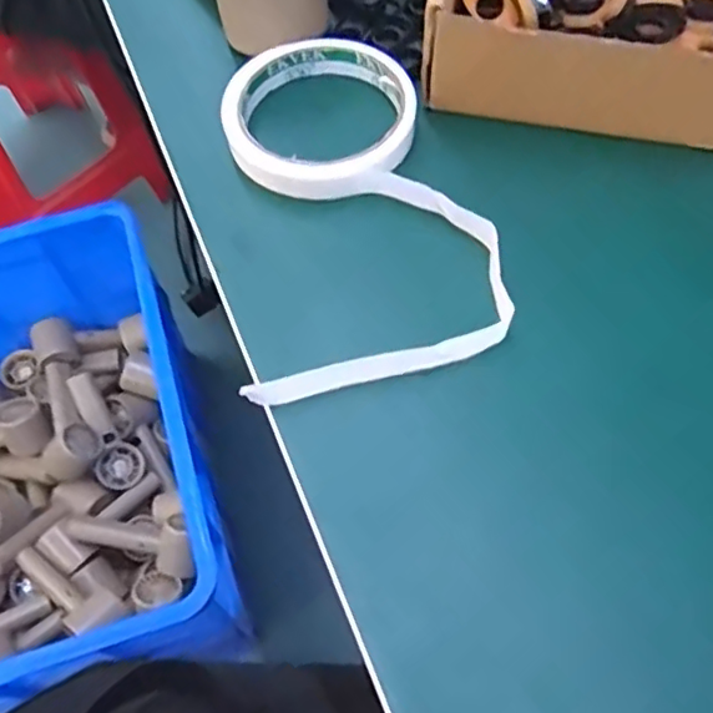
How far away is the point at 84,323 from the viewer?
3.048ft

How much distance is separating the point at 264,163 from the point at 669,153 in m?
0.192

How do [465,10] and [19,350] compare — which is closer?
[465,10]

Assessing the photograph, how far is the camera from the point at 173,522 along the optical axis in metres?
0.807

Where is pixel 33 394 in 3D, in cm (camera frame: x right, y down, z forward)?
(-41.4, 4.9, 89.2)

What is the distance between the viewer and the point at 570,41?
334 mm

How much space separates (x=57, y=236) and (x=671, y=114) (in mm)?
687

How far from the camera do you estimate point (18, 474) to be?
0.882m

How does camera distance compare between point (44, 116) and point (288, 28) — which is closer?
point (288, 28)

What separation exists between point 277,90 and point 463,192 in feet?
0.368

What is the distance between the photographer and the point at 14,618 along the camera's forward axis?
76.8 cm

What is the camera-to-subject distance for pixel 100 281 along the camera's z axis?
0.872 meters

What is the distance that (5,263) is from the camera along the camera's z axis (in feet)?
2.675

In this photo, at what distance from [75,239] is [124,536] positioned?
1.151ft

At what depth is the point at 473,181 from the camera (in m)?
0.343

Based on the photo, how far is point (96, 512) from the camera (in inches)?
33.70

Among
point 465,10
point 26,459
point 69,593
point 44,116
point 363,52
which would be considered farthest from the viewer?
point 44,116

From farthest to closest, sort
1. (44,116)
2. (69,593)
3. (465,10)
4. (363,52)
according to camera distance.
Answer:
(44,116) > (69,593) > (363,52) > (465,10)

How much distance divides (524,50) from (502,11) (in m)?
0.020

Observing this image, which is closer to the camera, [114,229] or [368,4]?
[368,4]

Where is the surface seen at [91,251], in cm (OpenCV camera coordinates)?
(-31.7, -12.6, 83.6)

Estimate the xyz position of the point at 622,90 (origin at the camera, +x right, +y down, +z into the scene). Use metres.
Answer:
(0.128, -0.128, 0.334)

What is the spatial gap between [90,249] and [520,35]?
0.641 meters
